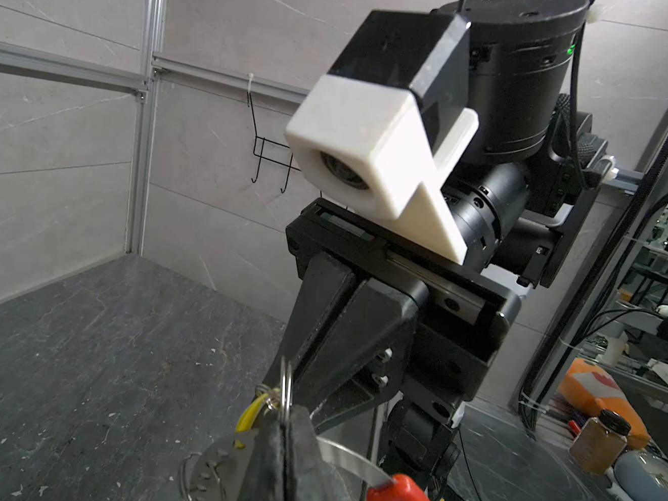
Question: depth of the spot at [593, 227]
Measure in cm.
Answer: Somewhere near 67.2 cm.

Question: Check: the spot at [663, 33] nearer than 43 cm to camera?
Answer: No

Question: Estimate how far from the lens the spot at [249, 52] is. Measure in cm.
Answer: Maybe 72.0 cm.

